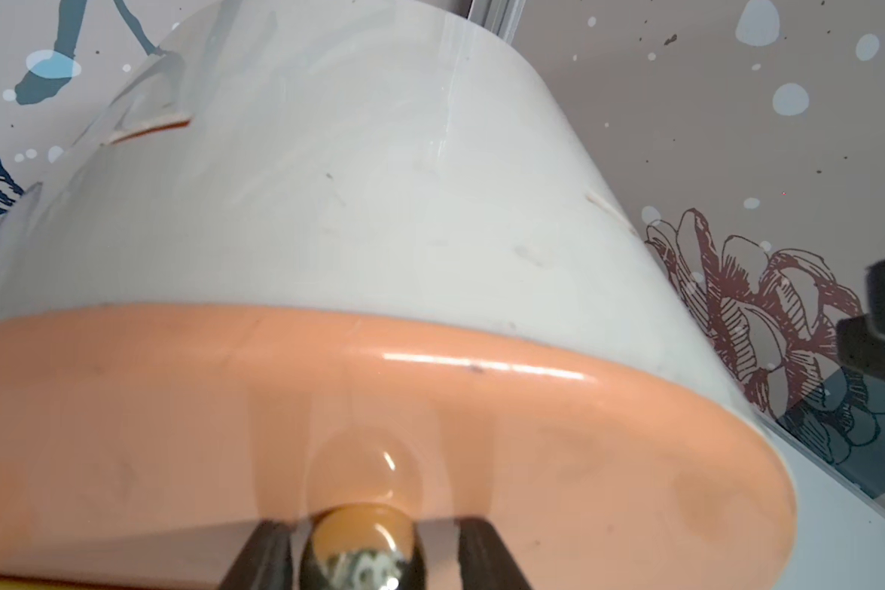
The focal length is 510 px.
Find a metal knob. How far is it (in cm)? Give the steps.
Pixel: (360, 573)
Endpoints: (299, 583), (425, 583)
Span in the image = 425 - 299 = 126 px
Physical span ≈ 2.0 cm
Distance = focal length × physical span / span in the image = 510 × 2.0 / 126 = 8.1 cm
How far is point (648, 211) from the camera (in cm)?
50.6
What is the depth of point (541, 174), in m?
0.124
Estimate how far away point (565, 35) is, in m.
0.509
